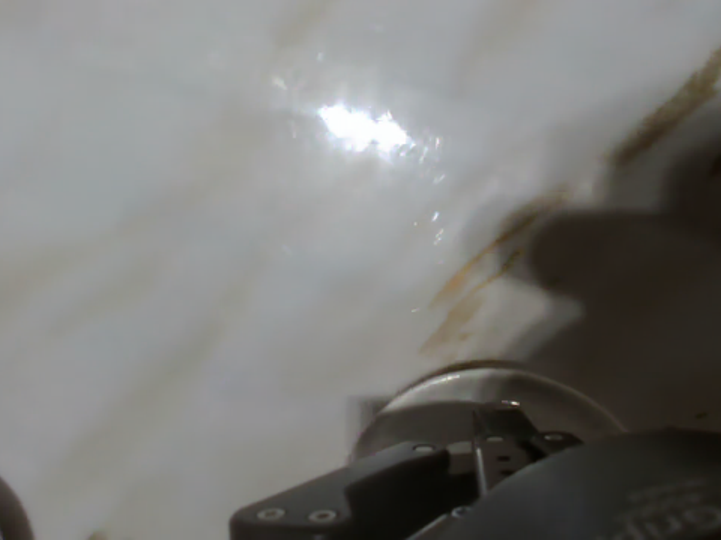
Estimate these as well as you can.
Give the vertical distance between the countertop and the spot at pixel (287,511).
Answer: approx. 120 mm
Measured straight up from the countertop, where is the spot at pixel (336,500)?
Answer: approx. 116 mm
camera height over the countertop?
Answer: approx. 224 mm
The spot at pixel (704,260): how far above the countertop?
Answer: approx. 0 mm
